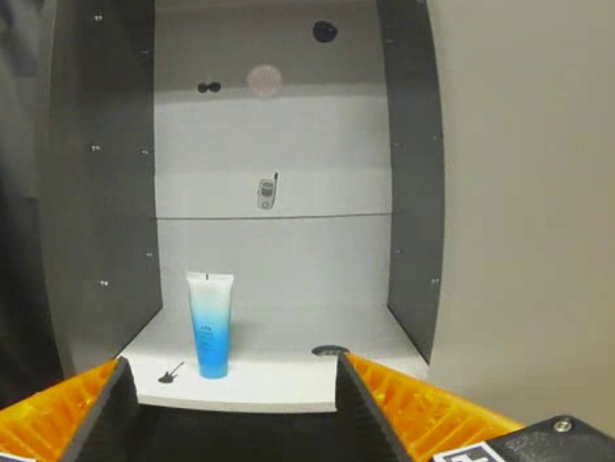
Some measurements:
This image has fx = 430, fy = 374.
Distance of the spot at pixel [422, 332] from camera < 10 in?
no
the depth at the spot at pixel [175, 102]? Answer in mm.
586 mm.
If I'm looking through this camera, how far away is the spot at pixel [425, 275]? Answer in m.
It's 0.473 m away.
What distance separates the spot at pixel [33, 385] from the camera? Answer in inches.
The depth is 33.2 in.
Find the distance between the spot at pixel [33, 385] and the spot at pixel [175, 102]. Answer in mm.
approx 858 mm
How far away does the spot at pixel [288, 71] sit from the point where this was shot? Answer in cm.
Its depth is about 58.9 cm.
